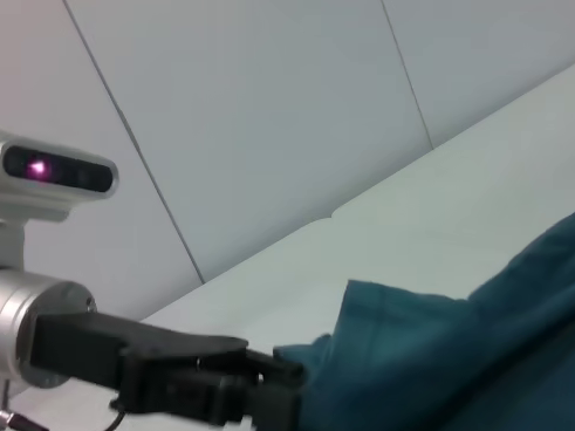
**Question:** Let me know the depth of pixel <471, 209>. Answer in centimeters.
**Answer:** 74.9 centimeters from the camera.

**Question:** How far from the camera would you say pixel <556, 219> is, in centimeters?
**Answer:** I'd say 63.9 centimeters.

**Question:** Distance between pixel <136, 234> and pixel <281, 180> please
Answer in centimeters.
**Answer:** Just about 20.0 centimeters.

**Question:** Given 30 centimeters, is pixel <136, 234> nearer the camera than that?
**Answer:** No

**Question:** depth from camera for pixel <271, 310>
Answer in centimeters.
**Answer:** It's 72.6 centimeters away.

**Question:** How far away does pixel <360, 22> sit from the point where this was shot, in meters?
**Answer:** Roughly 0.957 meters from the viewpoint.

